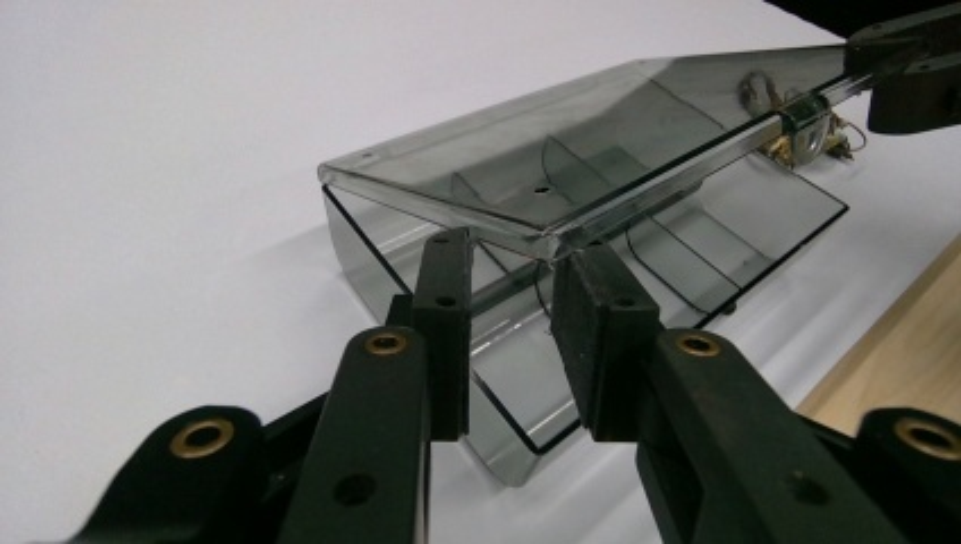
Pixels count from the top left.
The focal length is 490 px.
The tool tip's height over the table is 9.1 cm.
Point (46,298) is 0.0 cm above the table.
